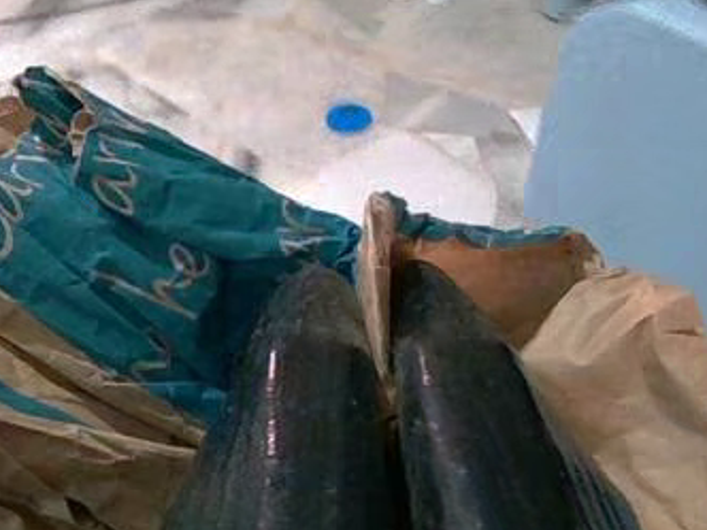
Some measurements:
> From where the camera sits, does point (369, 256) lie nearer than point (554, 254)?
Yep
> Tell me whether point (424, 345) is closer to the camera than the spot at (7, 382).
Yep
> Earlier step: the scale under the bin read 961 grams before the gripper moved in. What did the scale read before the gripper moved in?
The scale read 961 grams.
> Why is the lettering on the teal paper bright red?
It's pale, not red.
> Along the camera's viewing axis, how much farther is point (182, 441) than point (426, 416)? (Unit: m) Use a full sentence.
Along the viewing axis, point (182, 441) lies beyond point (426, 416) by 0.040 m.
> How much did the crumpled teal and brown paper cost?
The photo can't tell me what the paper cost.
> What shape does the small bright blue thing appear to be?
It looks like a flat round or oval disc.
